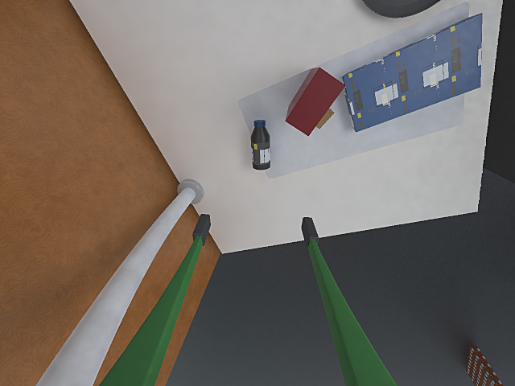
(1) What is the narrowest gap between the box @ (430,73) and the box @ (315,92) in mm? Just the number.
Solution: 26
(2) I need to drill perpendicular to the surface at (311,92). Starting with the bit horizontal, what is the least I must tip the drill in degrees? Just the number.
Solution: 90
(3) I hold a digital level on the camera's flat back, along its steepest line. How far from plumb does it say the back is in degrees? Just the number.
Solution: 58
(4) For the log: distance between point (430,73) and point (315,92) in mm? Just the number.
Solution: 292
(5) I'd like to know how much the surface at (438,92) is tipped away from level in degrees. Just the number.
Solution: 0
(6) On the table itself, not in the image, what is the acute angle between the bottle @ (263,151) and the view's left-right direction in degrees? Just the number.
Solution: 87
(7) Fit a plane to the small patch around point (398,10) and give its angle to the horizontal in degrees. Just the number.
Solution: 25
